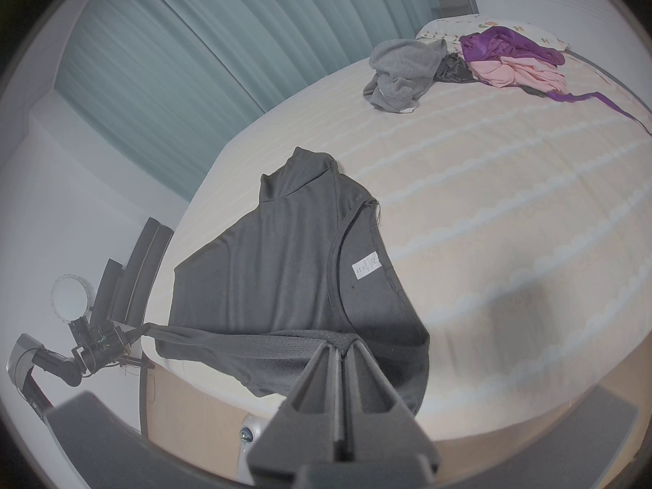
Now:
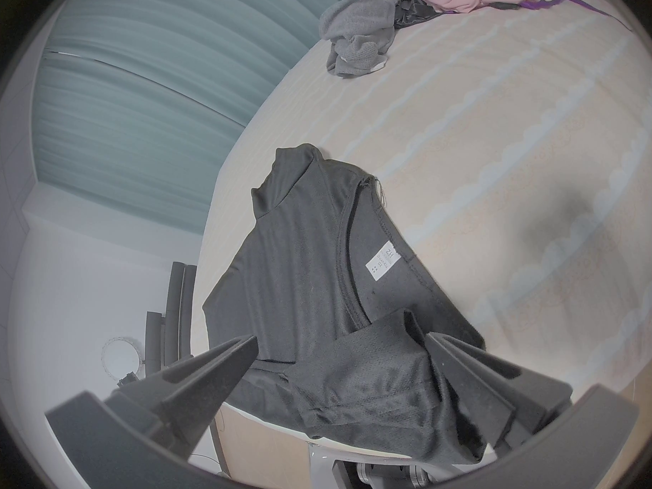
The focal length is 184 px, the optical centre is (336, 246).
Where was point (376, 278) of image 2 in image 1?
[358, 277]
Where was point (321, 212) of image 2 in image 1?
[325, 215]
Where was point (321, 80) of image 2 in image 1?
[354, 100]
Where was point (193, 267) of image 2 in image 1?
[168, 229]
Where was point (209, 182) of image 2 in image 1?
[211, 151]
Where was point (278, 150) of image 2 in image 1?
[297, 149]
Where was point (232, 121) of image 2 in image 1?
[253, 101]
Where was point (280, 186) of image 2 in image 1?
[291, 180]
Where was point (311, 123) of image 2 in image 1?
[334, 136]
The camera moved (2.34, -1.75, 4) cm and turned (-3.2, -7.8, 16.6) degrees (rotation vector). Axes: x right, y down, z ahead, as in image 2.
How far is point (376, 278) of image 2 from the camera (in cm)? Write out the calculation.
Match in image 1: (358, 277)
Lens distortion: small
Corrected for the turn = (358, 277) rotated by (3.2, 7.8, -16.6) degrees = (390, 256)
Parallax in y = 256 - 278 = -22 px
Pixels from centre = 256 - 246 = 10 px
Depth = (focal length * move down - pixels from centre * move ahead) / parallax = (184 * (-1.75) - 10 * 4) / (-22) = (-322 - 40) / (-22) = -362 / (-22) = 16.5 cm
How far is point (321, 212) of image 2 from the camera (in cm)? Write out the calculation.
Match in image 1: (325, 215)
Lens distortion: small
Corrected for the turn = (325, 215) rotated by (3.2, 7.8, -16.6) degrees = (340, 205)
Parallax in x = 340 - 321 = 19 px
Pixels from centre = 340 - 336 = 4 px
Depth = (focal length * move right - pixels from centre * move ahead) / parallax = (184 * 2.34 - 4 * 4) / 19 = (430.56 - 16) / 19 = 414.56 / 19 = 21.8 cm
